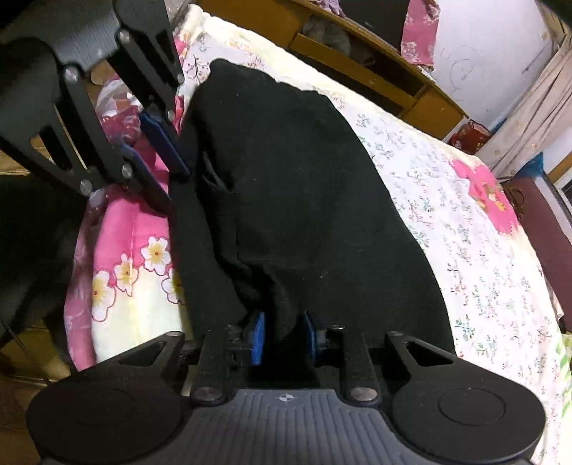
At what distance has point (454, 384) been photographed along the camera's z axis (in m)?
0.052

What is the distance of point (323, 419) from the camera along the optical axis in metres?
0.047

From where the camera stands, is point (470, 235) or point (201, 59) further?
point (470, 235)

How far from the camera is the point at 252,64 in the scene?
1.000ft

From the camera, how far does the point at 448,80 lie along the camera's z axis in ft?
4.247

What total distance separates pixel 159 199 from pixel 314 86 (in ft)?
1.296

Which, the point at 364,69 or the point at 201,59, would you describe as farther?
the point at 364,69

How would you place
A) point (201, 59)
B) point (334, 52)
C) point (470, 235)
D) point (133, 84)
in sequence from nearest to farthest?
1. point (133, 84)
2. point (201, 59)
3. point (470, 235)
4. point (334, 52)

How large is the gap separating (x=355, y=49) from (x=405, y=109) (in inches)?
15.18

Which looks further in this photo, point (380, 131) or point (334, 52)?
point (334, 52)

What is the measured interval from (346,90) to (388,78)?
25.13 inches

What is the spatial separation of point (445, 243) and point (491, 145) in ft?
6.399

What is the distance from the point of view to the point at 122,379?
0.053 meters

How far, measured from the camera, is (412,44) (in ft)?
3.137

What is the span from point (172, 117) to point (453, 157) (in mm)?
903

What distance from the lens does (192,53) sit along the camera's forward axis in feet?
0.748

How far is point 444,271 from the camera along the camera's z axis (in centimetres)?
32.1

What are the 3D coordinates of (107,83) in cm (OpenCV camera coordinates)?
(-18.7, -17.2, 18.3)

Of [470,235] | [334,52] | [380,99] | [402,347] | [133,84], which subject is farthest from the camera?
[380,99]

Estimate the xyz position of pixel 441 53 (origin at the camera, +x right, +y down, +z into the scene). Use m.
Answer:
(0.974, -1.253, 1.109)

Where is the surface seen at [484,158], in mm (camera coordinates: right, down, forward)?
(1564, -729, 1580)

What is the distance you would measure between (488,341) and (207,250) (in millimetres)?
406

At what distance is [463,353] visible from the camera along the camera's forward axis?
25.8 centimetres
